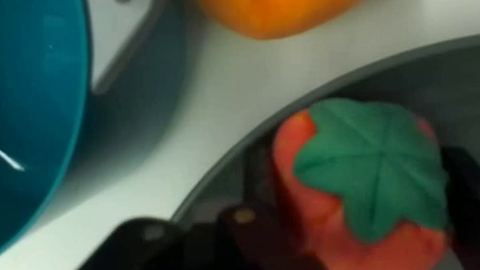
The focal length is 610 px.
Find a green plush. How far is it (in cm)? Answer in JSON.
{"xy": [370, 158], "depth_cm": 14.5}
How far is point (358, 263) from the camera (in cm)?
14.5
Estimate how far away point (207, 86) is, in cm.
20.7
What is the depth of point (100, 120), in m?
0.138
